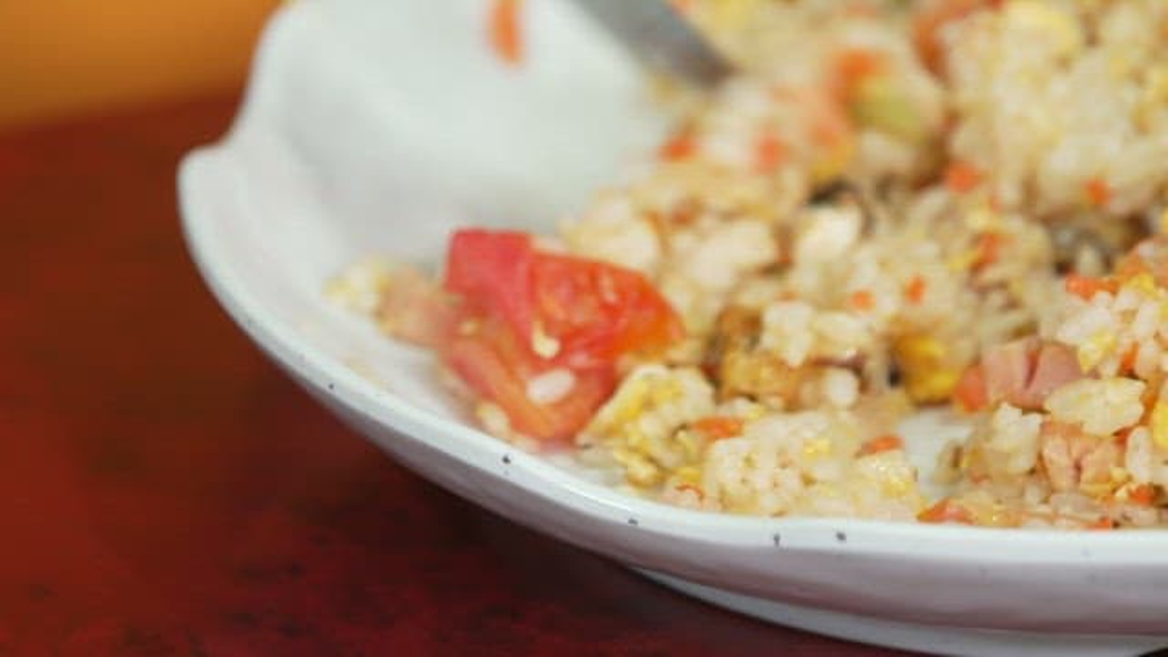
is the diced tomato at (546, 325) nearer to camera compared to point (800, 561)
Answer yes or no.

No.

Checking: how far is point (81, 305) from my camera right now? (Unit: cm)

54.4

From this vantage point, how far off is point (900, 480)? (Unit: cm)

44.2

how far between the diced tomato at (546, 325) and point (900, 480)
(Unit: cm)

6.5

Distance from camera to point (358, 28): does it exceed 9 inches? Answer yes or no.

Yes.

